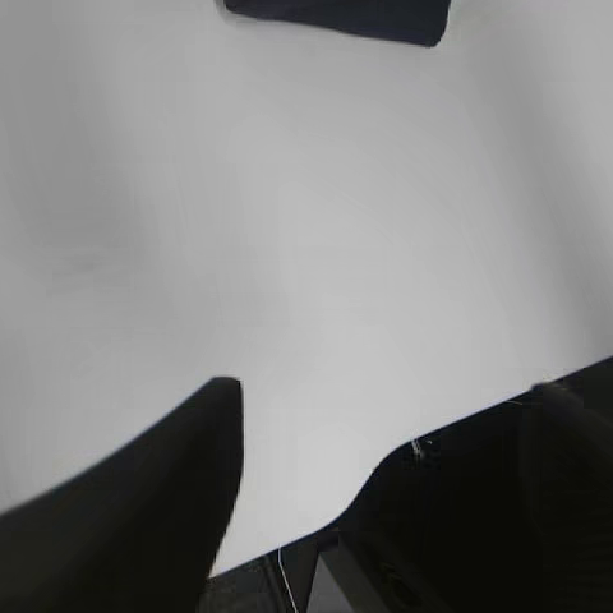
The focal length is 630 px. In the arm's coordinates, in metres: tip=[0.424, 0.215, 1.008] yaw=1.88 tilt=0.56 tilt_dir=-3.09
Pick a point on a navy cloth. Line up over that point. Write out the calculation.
Navy cloth: at (418, 22)
Going straight down, the gripper lands at: (319, 412)
Error right in the image ~ 0.053 m
Error up in the image ~ 0.233 m
Image right, in the arm's axes = (cos(yaw), sin(yaw)) = (cos(1.88), sin(1.88)) = (-0.304, 0.953)
Image up, in the arm's axes = (-sin(yaw), cos(yaw)) = (-0.953, -0.304)
Move = error right * image right + error up * image up = 0.053 * (-0.304, 0.953) + 0.233 * (-0.953, -0.304) = (-0.238, -0.020) m
Goal = tip + move = (0.424, 0.215) + (-0.238, -0.020) = (0.186, 0.195) m
Distance to move = sqrt((-0.238)**2 + (-0.020)**2) = 0.239 m
Already lined up (within 0.02 m)? 0.239 >= 0.02, so no
